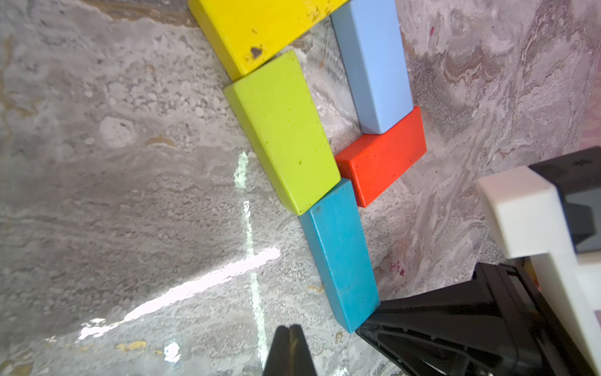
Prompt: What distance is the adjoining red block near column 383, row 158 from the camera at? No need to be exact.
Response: 14 cm

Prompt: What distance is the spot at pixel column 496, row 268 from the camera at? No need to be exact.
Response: 17 cm

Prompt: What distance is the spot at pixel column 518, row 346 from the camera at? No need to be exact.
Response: 12 cm

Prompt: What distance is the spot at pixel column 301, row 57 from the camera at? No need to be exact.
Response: 12 cm

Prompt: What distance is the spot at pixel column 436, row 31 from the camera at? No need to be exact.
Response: 17 cm

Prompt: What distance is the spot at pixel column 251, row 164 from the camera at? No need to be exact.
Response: 11 cm

